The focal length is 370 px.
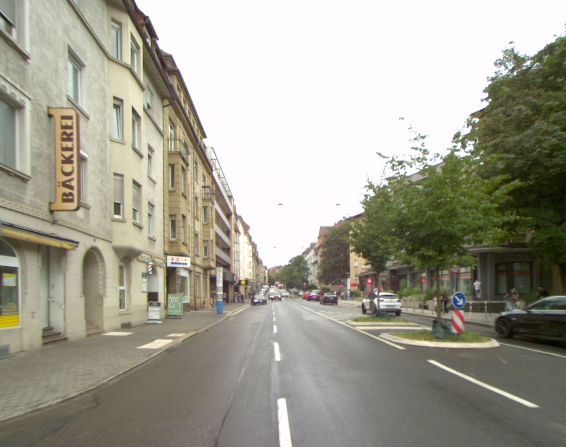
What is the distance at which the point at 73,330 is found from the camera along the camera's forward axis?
1158 centimetres

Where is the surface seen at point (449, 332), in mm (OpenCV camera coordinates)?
(4610, 3012, 9589)

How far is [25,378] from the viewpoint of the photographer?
23.6 ft

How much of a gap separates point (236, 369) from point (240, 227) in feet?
212

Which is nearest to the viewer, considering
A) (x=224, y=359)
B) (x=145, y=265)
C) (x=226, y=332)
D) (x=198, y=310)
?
(x=224, y=359)

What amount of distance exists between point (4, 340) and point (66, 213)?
390cm

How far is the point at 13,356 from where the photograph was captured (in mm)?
8921

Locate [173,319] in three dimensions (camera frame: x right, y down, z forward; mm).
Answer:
(-6709, 5875, 21819)

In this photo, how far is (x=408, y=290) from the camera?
34.7m

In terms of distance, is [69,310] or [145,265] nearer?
[69,310]

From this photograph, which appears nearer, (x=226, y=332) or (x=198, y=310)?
(x=226, y=332)

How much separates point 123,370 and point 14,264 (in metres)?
4.09

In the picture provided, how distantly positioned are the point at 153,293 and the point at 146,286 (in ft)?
7.69

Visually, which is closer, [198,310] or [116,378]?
[116,378]

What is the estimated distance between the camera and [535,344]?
1064cm

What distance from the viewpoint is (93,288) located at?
13105 millimetres

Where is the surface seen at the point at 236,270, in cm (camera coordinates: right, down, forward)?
(-768, 800, 6031)

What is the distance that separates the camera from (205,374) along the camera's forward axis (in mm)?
7350

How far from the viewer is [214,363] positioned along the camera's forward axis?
848 cm

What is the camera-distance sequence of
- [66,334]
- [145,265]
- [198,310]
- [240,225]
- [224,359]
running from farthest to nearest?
[240,225] > [198,310] > [145,265] > [66,334] > [224,359]

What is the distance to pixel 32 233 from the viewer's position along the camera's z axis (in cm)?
1036

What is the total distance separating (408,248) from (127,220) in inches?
451

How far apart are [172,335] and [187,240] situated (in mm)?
11578
